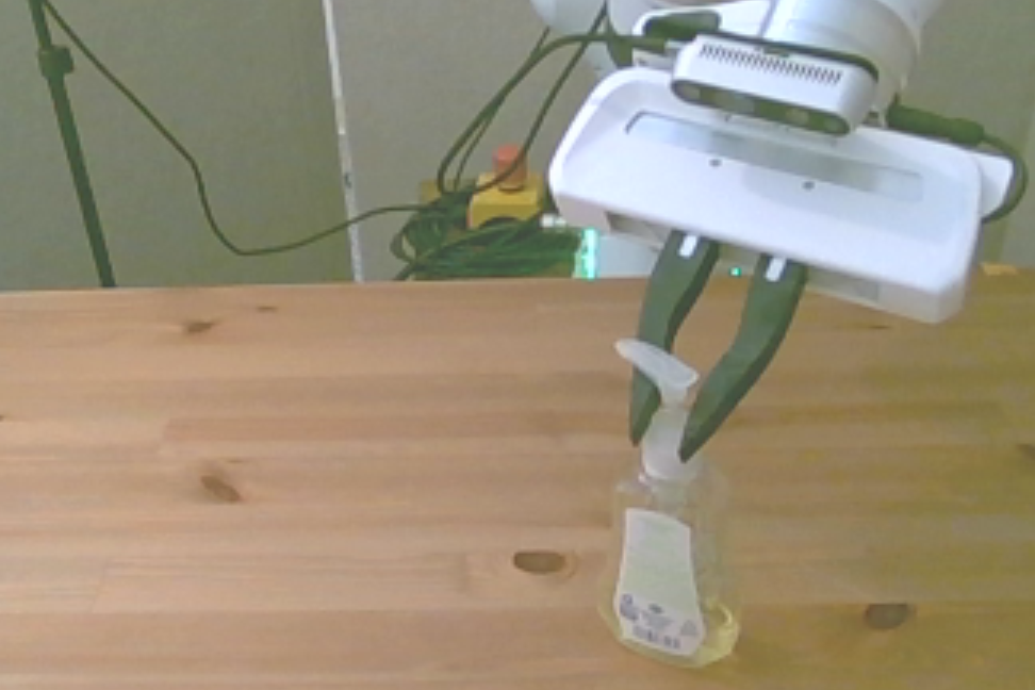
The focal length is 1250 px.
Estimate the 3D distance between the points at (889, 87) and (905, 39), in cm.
2.6
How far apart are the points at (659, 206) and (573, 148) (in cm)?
5.4
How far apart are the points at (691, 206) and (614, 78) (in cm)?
8.0
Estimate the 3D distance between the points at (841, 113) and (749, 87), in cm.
4.5
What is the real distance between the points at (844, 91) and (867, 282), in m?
0.087
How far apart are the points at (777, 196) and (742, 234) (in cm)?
2.4
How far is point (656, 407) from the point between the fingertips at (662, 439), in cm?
1.5
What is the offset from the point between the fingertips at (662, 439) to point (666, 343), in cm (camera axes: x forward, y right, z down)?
0.6, 0.2, -4.3
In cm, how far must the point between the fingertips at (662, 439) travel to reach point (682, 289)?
7.0
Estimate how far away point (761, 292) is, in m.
0.560
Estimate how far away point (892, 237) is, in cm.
54.5
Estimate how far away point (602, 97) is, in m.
0.609
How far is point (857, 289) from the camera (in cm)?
57.2
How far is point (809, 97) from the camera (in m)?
0.571
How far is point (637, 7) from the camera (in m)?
0.663
